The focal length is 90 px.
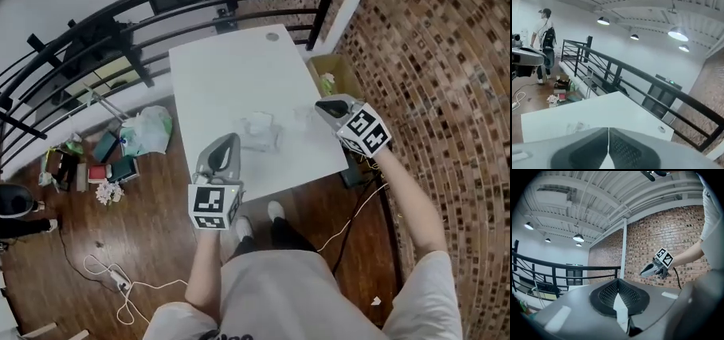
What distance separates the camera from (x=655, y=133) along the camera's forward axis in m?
0.53

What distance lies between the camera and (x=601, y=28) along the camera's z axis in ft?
15.71

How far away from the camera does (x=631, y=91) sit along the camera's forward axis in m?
6.92

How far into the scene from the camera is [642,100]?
6.64 meters

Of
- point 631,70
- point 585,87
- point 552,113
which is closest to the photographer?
point 552,113

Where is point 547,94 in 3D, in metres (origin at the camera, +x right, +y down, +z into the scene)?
(-1.486, 0.207, 1.572)

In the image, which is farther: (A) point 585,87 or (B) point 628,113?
(A) point 585,87

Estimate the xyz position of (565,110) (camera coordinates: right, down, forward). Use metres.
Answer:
(-0.310, 0.159, 0.476)

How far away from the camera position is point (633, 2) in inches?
97.54

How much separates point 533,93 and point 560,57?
3.07 m

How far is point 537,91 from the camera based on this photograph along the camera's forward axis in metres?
1.49

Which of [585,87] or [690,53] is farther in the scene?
[690,53]

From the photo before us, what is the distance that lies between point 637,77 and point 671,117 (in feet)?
11.83

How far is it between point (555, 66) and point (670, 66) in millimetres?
6202

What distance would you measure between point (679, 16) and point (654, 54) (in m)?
3.29

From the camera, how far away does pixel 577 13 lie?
139.88 inches

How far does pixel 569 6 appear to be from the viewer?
3109mm

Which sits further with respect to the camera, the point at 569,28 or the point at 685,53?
the point at 685,53

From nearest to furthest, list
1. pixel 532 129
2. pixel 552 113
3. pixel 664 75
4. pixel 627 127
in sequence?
pixel 532 129
pixel 552 113
pixel 627 127
pixel 664 75

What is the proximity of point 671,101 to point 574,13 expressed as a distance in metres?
7.90

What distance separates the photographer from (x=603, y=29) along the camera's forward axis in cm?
495.3

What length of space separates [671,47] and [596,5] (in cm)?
497.1

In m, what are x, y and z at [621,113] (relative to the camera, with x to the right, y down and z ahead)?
(0.025, 0.209, 0.629)
